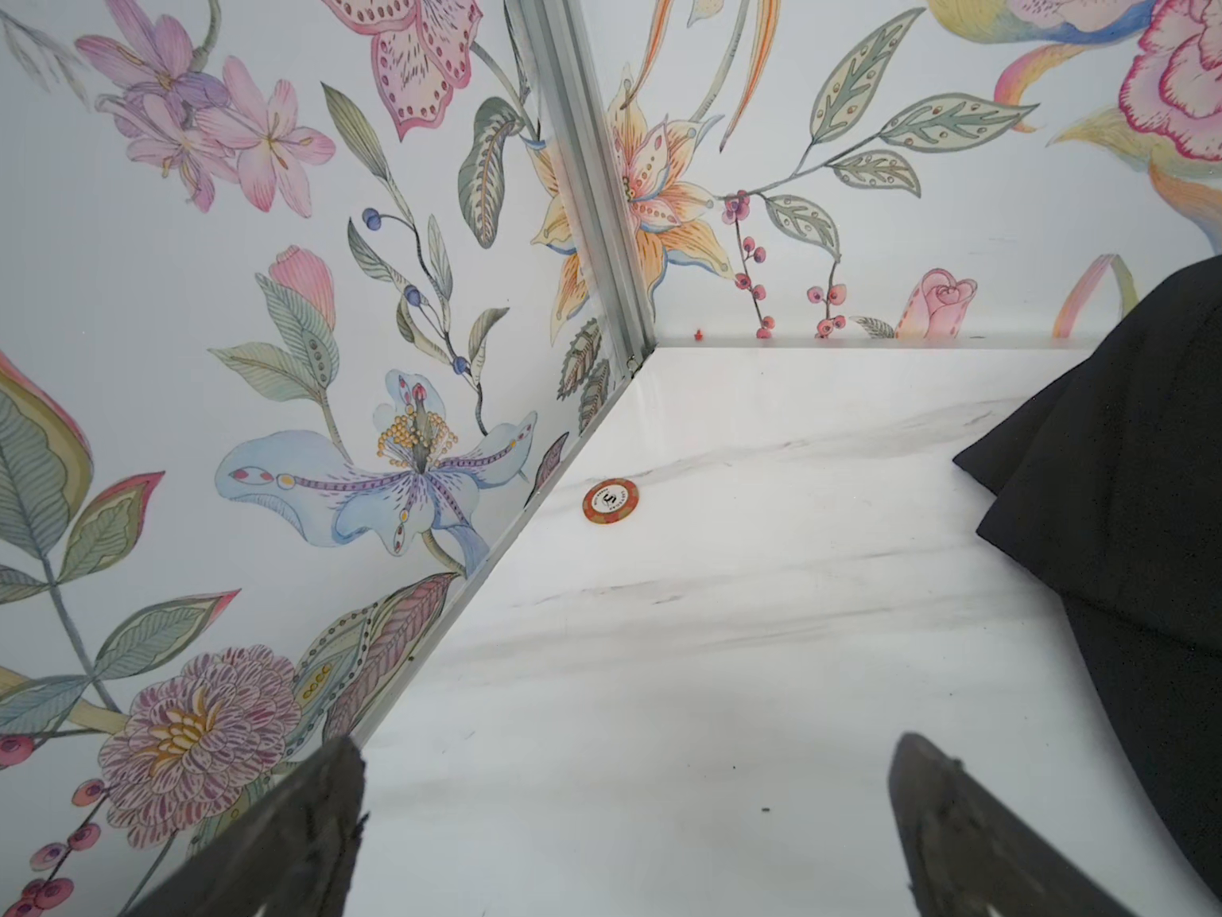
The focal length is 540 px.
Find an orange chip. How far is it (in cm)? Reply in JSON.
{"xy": [611, 502], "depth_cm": 36.4}
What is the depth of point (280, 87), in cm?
27.5
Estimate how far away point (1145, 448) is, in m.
0.20
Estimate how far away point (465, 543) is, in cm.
41.7
